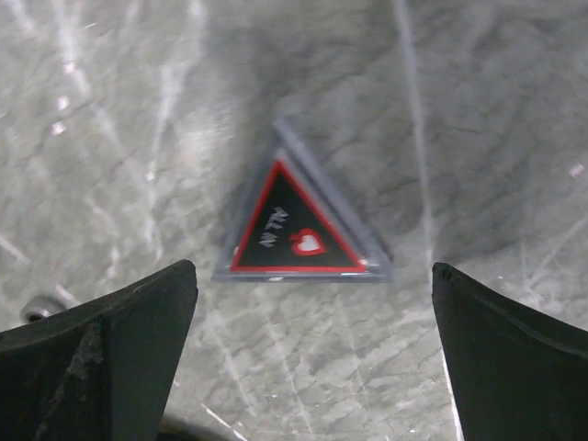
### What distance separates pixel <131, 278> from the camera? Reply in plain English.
Pixel <131, 278> sits 18.4 cm from the camera.

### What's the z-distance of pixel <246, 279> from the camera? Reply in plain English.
The camera is separated from pixel <246, 279> by 16.7 cm.

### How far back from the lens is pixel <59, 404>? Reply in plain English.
Looking through the camera, pixel <59, 404> is about 7.7 cm away.

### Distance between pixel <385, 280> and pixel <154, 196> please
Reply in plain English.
The estimated distance from pixel <154, 196> to pixel <385, 280> is 9.6 cm.

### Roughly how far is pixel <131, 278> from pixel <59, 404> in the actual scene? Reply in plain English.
Taking depth into account, pixel <131, 278> and pixel <59, 404> are 11.1 cm apart.

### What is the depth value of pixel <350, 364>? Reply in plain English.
Pixel <350, 364> lies at roughly 18.7 cm from the camera.

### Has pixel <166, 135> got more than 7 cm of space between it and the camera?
Yes

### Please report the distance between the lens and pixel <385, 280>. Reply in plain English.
Looking through the camera, pixel <385, 280> is about 15.7 cm away.

